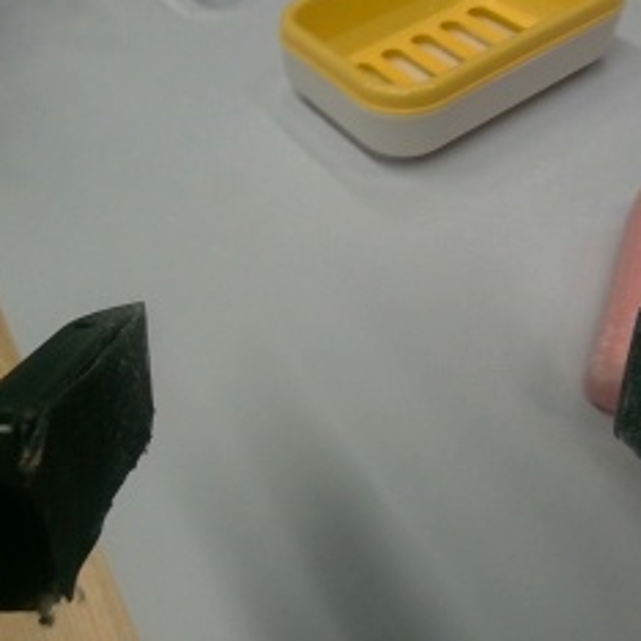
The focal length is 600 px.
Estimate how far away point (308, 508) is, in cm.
16.4
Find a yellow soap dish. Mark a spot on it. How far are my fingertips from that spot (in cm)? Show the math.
Where the fingertips would meet: at (371, 357), depth ≈ 11.2 cm
Yellow soap dish: at (417, 58), depth ≈ 26.2 cm
Ahead = object depth − fingertip depth = 26.2 − 11.2 = 15.0 cm
Right of the fingertips ≈ 3.3 cm
Down from the fingertips ≈ -12.1 cm
Straight-line distance = √(ahead² + right² + down²) = √(15.0² + 3.3² + (-12.1)²) = 19.6 cm
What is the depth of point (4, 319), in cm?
21.7
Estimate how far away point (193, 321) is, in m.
0.207
